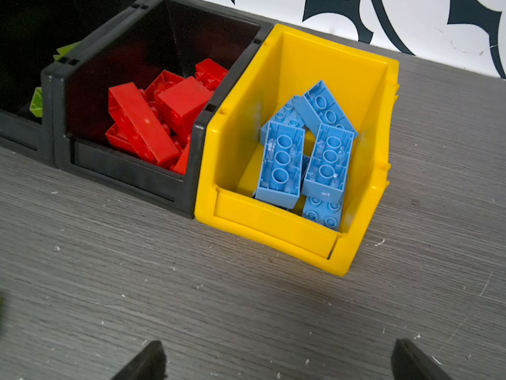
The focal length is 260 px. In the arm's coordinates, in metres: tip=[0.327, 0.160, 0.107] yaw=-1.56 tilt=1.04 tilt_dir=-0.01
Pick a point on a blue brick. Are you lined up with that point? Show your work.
Blue brick: pixel (280, 172)
Where the gripper would land if lowered straight down: (274, 367)
Offset right in the image ~ 0.002 m
Offset up in the image ~ 0.120 m
Image right, in the arm's axes = (cos(yaw), sin(yaw)) = (cos(-1.56), sin(-1.56)) = (0.011, -1.000)
Image up, in the arm's axes = (-sin(yaw), cos(yaw)) = (1.000, 0.011)
Move = offset right * image right + offset up * image up = 0.002 * (0.011, -1.000) + 0.120 * (1.000, 0.011) = (0.120, -0.001) m
Goal = tip + move = (0.327, 0.160) + (0.120, -0.001) = (0.447, 0.159) m
Distance to move = sqrt(0.120**2 + (-0.001)**2) = 0.120 m
Lined up (within 0.02 m)? 0.120 >= 0.02, so no
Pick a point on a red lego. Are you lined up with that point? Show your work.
Red lego: pixel (210, 74)
Where the gripper would land if lowered straight down: (274, 367)
Offset right in the image ~ -0.071 m
Offset up in the image ~ 0.251 m
Image right, in the arm's axes = (cos(yaw), sin(yaw)) = (cos(-1.56), sin(-1.56)) = (0.011, -1.000)
Image up, in the arm's axes = (-sin(yaw), cos(yaw)) = (1.000, 0.011)
Move = offset right * image right + offset up * image up = -0.071 * (0.011, -1.000) + 0.251 * (1.000, 0.011) = (0.250, 0.074) m
Goal = tip + move = (0.327, 0.160) + (0.250, 0.074) = (0.577, 0.234) m
Distance to move = sqrt(0.250**2 + 0.074**2) = 0.261 m
Lined up (within 0.02 m)? 0.261 >= 0.02, so no
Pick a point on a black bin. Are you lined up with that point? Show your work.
Black bin: pixel (182, 31)
Where the gripper would land if lowered straight down: (274, 367)
Offset right in the image ~ -0.100 m
Offset up in the image ~ 0.284 m
Image right, in the arm's axes = (cos(yaw), sin(yaw)) = (cos(-1.56), sin(-1.56)) = (0.011, -1.000)
Image up, in the arm's axes = (-sin(yaw), cos(yaw)) = (1.000, 0.011)
Move = offset right * image right + offset up * image up = -0.100 * (0.011, -1.000) + 0.284 * (1.000, 0.011) = (0.283, 0.103) m
Goal = tip + move = (0.327, 0.160) + (0.283, 0.103) = (0.610, 0.263) m
Distance to move = sqrt(0.283**2 + 0.103**2) = 0.301 m
Lined up (within 0.02 m)? 0.301 >= 0.02, so no
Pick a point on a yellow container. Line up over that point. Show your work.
Yellow container: pixel (296, 59)
Where the gripper would land if lowered straight down: (274, 367)
Offset right in the image ~ 0.018 m
Offset up in the image ~ 0.239 m
Image right, in the arm's axes = (cos(yaw), sin(yaw)) = (cos(-1.56), sin(-1.56)) = (0.011, -1.000)
Image up, in the arm's axes = (-sin(yaw), cos(yaw)) = (1.000, 0.011)
Move = offset right * image right + offset up * image up = 0.018 * (0.011, -1.000) + 0.239 * (1.000, 0.011) = (0.239, -0.015) m
Goal = tip + move = (0.327, 0.160) + (0.239, -0.015) = (0.566, 0.145) m
Distance to move = sqrt(0.239**2 + (-0.015)**2) = 0.239 m
Lined up before moving (within 0.02 m)? 0.239 >= 0.02, so no
